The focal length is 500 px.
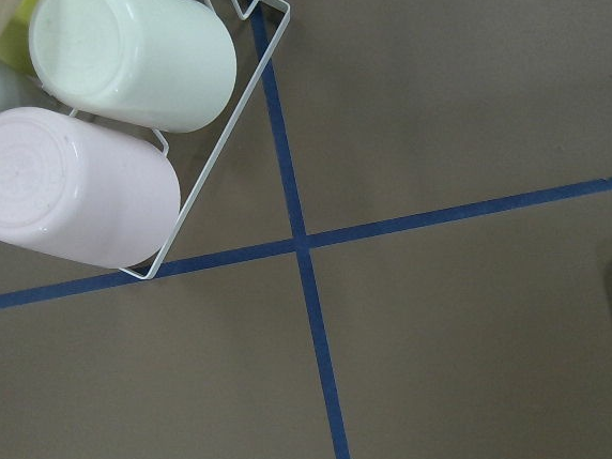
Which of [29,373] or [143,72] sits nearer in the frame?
[143,72]

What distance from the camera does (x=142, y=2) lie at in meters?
0.22

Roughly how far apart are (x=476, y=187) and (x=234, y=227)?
7.13 inches

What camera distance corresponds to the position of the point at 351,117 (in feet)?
1.23

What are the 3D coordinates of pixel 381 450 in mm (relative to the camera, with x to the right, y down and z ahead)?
(53, 156, 348)

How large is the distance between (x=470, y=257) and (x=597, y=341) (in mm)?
111

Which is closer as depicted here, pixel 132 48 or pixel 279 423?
pixel 132 48

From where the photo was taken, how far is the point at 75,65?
0.710 ft

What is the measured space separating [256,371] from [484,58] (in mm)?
289

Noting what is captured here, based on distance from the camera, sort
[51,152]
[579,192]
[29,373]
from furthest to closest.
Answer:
[579,192] → [29,373] → [51,152]

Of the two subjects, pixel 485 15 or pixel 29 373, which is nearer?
pixel 29 373

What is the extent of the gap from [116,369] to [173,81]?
0.21m

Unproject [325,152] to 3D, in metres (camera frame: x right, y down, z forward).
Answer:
(0.015, -0.057, 0.370)

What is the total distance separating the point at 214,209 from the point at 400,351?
0.556 feet

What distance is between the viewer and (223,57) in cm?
26.9

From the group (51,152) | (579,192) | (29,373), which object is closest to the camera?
(51,152)

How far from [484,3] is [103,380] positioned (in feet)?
1.30

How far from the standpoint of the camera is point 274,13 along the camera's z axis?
380 mm

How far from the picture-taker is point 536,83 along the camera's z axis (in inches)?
14.95

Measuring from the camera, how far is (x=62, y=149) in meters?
0.20

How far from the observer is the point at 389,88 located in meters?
0.38

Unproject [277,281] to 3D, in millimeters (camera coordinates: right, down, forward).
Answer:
(-20, 38, 359)

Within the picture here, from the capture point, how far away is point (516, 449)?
0.35 metres
